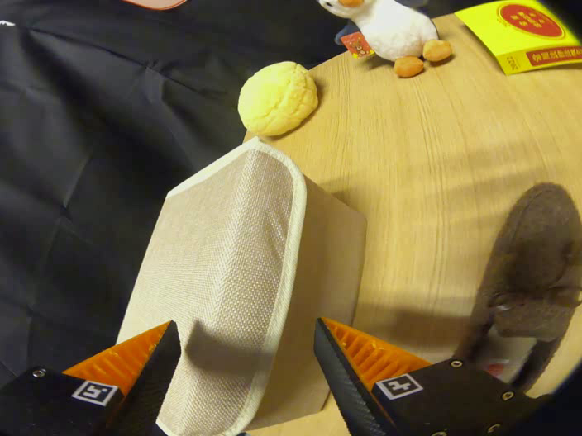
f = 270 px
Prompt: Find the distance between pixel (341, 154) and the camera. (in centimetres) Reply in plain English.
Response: Along the camera's viewing axis, pixel (341, 154) is 40.3 centimeters out.

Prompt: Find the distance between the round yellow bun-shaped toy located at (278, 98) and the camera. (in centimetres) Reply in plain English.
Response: Along the camera's viewing axis, the round yellow bun-shaped toy located at (278, 98) is 42.3 centimeters out.

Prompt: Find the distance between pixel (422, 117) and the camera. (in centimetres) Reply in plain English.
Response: Along the camera's viewing axis, pixel (422, 117) is 31.3 centimeters out.

